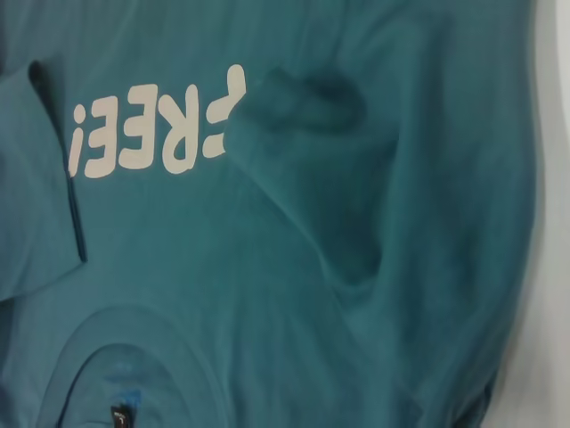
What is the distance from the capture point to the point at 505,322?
0.19 metres

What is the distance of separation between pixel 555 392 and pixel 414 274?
61 mm

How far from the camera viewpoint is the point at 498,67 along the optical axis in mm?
201

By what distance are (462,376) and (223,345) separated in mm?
132

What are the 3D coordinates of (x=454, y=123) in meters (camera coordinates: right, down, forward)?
(0.063, -0.035, 0.208)

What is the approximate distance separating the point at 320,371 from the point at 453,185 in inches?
4.07

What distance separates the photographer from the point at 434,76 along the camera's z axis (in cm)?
21.4

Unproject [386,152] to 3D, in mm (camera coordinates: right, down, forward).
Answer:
(41, -27, 228)

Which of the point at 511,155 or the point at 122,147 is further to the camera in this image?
the point at 122,147

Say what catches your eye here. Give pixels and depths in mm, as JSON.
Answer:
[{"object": "shirt", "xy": [311, 295], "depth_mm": 252}]

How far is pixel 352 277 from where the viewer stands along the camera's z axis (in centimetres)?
23.2

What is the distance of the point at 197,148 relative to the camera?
312mm

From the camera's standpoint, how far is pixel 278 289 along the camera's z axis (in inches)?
10.42

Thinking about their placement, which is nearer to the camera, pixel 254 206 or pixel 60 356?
pixel 254 206

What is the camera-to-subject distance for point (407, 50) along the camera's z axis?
227mm

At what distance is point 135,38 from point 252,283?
19.0 centimetres

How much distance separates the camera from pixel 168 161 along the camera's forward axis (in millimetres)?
326

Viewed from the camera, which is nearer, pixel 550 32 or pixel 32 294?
pixel 550 32
